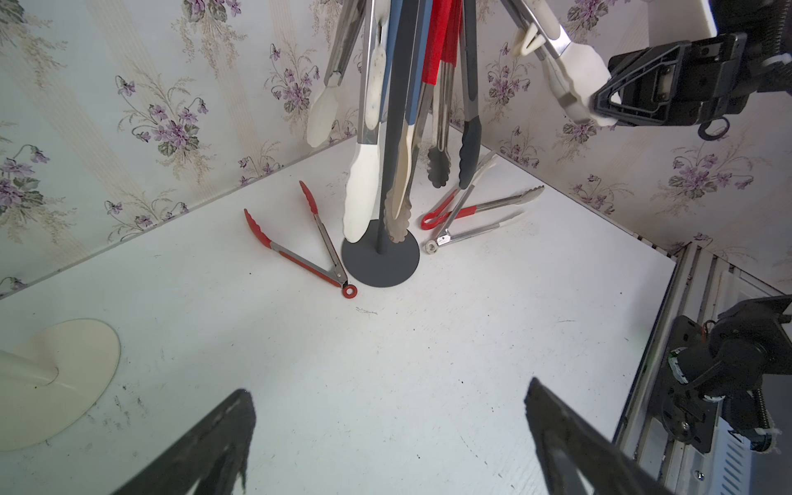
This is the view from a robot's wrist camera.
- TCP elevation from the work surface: 29.8 cm
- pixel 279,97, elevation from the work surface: 11.4 cm
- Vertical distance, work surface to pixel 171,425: 0.0 cm
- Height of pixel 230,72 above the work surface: 17.3 cm
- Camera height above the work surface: 40.4 cm
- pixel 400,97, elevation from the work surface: 28.7 cm
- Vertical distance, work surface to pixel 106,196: 5.7 cm
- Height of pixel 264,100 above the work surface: 11.6 cm
